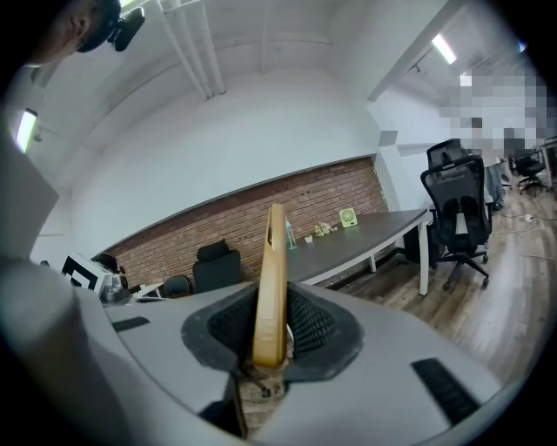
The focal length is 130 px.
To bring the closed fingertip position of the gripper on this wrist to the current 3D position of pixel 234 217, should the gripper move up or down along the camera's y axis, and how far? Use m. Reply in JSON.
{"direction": "up", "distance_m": 0.074}

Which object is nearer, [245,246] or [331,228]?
[331,228]

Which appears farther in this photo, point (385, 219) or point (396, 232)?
point (385, 219)

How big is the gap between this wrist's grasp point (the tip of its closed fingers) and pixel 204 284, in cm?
126.4

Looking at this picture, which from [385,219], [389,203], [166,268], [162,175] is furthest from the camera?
[389,203]

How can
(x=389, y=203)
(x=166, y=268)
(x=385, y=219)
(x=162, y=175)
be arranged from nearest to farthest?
(x=385, y=219) < (x=162, y=175) < (x=166, y=268) < (x=389, y=203)

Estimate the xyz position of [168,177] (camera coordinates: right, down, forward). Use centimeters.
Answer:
(-116.8, -45.3, 114.6)

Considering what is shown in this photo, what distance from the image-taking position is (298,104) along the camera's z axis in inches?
51.48

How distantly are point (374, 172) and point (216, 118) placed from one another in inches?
83.27

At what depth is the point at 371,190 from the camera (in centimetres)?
148.5

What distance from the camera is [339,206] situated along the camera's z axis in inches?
56.56

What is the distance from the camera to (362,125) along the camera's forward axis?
1.36 metres

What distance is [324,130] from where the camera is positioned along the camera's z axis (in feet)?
4.33

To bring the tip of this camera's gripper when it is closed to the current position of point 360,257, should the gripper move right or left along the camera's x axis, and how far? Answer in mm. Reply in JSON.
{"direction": "right", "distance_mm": 432}

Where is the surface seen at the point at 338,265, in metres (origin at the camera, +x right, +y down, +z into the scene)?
(0.289, 0.216, 0.567)

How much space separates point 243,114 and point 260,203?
104.7 centimetres

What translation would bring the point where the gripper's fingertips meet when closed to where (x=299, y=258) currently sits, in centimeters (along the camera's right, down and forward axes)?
(15.4, 19.7, 70.9)

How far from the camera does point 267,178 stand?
1244 mm

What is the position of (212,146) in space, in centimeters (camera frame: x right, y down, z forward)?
(-66.9, -75.8, 119.5)

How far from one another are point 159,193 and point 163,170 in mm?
268

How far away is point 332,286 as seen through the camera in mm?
1465

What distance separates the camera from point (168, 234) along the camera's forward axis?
4.173 feet

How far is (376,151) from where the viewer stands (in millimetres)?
1359

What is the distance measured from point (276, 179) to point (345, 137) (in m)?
1.02

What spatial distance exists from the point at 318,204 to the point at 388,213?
2.337 ft

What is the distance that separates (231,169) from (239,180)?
15.0cm
